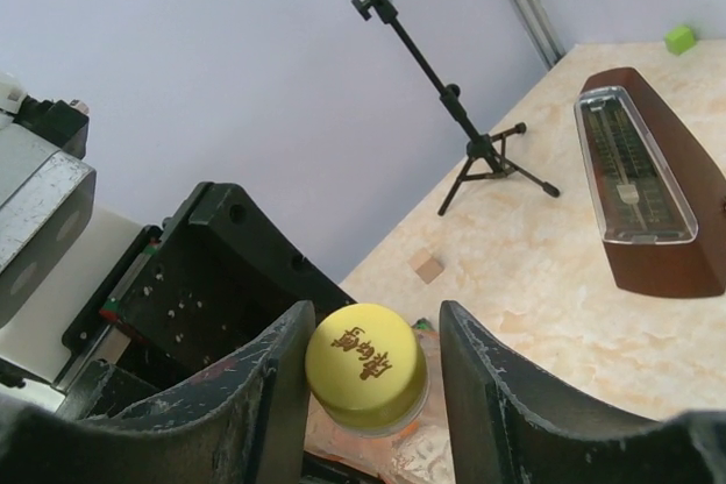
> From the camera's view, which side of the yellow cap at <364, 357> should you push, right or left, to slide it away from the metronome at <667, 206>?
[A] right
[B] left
[A]
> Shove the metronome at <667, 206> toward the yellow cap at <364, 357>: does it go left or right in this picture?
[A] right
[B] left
[B]
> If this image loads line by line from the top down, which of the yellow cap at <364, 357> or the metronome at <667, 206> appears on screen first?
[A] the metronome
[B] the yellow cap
[A]
